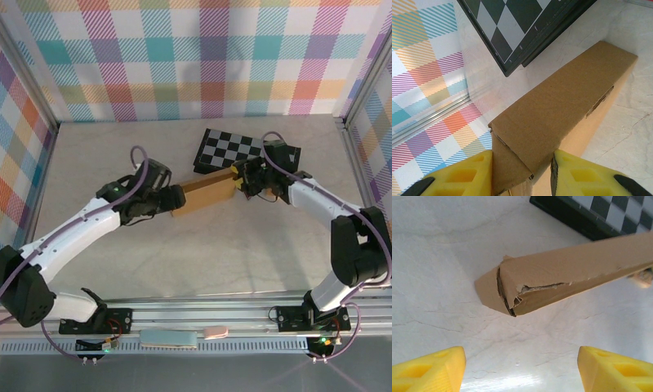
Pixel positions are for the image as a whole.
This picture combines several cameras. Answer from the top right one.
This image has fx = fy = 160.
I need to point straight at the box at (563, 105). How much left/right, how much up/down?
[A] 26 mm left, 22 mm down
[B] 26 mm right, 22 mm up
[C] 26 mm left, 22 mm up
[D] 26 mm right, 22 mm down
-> [B] 26 mm right, 22 mm up
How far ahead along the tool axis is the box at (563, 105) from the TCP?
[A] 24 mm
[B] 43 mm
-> [A] 24 mm
